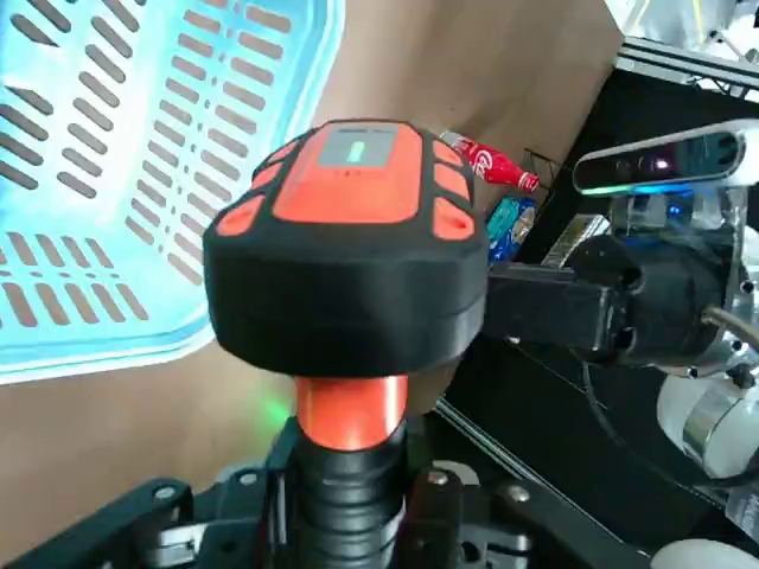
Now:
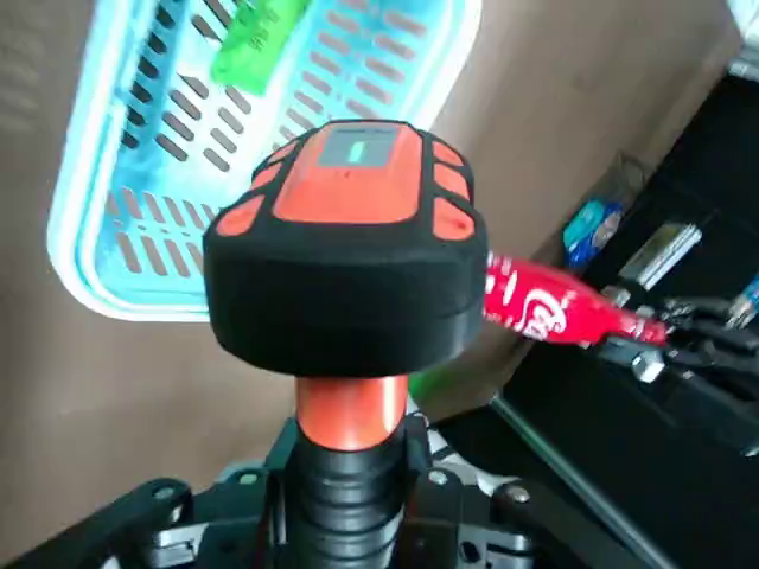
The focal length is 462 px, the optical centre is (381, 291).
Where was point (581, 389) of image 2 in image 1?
[518, 383]
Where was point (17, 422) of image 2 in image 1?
out of view
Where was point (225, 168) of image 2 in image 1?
[91, 194]
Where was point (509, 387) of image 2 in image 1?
[450, 389]
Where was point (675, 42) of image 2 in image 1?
[564, 40]
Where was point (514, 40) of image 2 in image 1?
[406, 41]
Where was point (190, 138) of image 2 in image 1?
[37, 161]
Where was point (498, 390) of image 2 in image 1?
[440, 394]
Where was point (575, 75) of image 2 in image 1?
[473, 74]
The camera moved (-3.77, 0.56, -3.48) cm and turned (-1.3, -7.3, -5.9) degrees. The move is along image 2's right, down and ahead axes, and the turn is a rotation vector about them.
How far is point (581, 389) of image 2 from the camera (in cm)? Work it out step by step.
Same point in image 1: (518, 383)
Lens distortion: small
Corrected for the turn = (518, 383) rotated by (1.3, 7.3, 5.9) degrees = (574, 393)
Shift in x = 574 - 581 = -7 px, too small to triangulate
Depth: about 133.6 cm
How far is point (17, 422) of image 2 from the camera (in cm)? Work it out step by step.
Same point in image 1: out of view, so can't triangulate
Depth: about 51.9 cm
